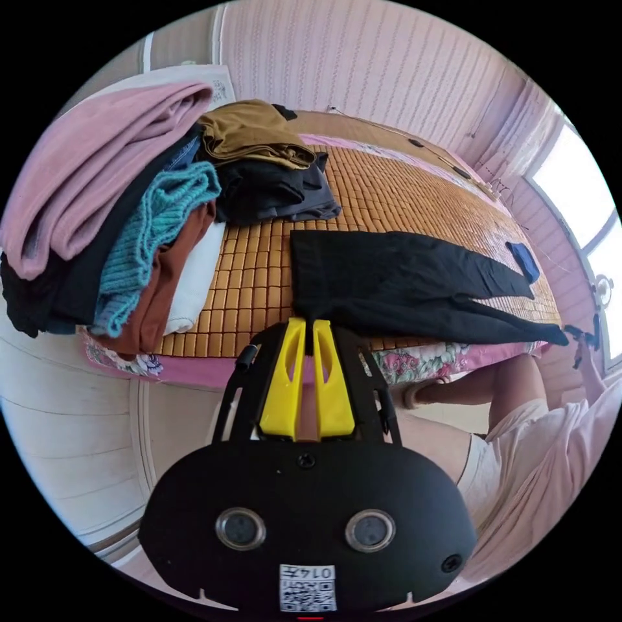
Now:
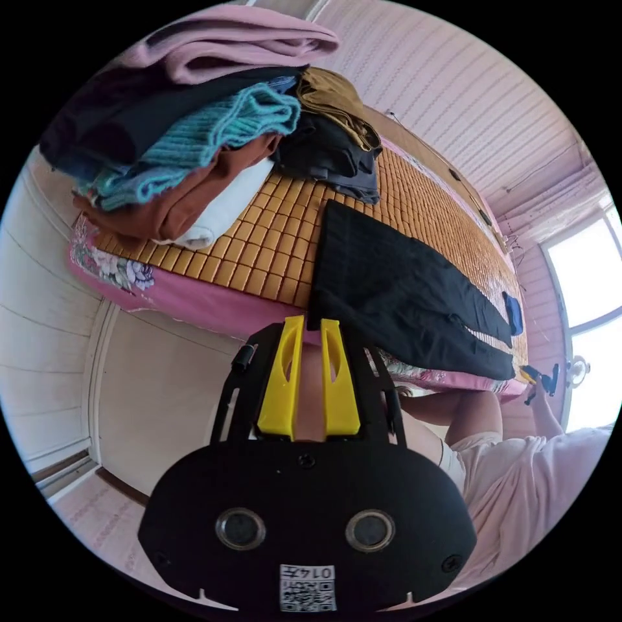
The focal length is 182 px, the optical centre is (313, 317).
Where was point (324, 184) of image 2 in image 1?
[280, 219]
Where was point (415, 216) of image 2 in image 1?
[385, 207]
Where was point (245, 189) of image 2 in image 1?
[203, 264]
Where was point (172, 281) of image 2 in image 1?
[176, 363]
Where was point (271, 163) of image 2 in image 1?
[221, 223]
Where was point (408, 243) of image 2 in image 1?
[385, 240]
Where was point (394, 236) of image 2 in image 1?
[367, 240]
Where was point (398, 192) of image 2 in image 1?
[359, 190]
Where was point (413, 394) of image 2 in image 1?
[446, 380]
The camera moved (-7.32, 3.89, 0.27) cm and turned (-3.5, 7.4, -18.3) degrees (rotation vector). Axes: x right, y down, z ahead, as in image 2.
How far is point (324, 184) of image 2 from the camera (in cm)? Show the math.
Match in image 1: (280, 219)
Lens distortion: too large to triangulate
Depth by eye ≈ 37.5 cm
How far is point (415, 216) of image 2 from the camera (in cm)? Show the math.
Match in image 1: (385, 207)
Lens distortion: too large to triangulate
Depth by eye ≈ 48.5 cm
